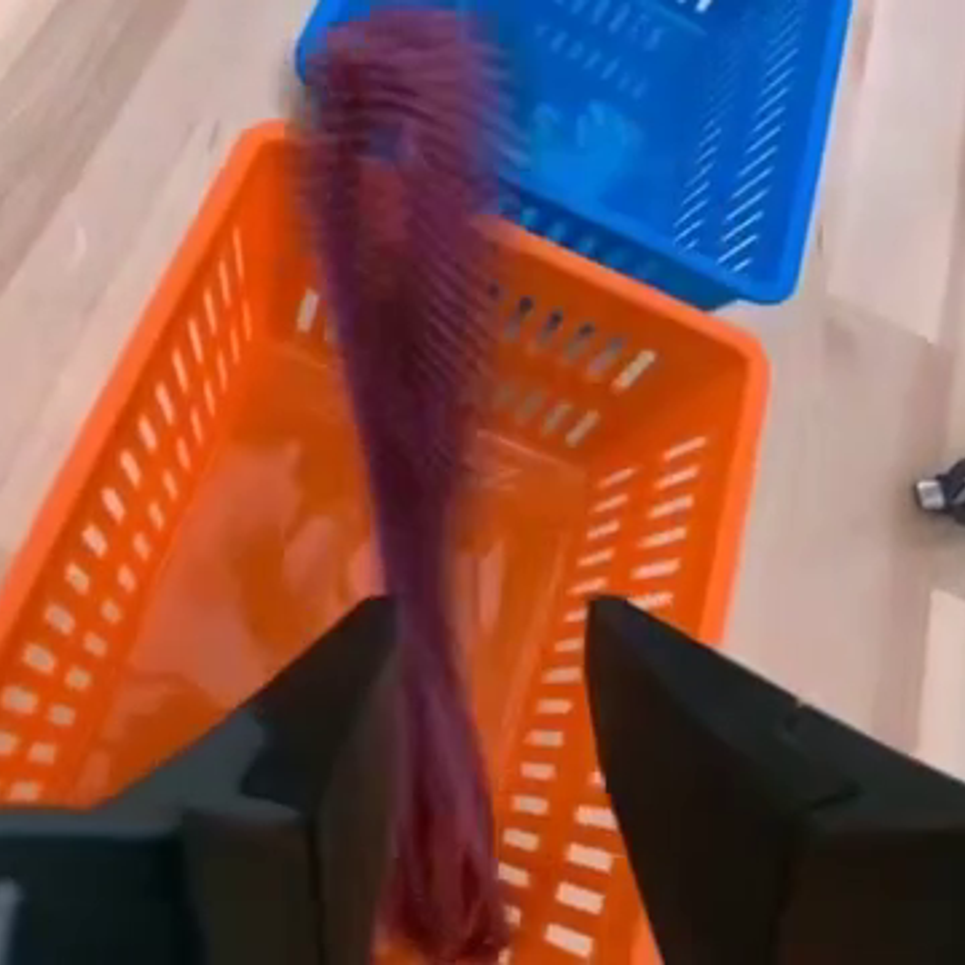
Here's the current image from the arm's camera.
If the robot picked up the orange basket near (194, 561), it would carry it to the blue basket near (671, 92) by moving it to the right in the frame.
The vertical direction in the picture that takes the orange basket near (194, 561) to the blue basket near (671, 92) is up.
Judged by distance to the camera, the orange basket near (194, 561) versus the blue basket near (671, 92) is closer.
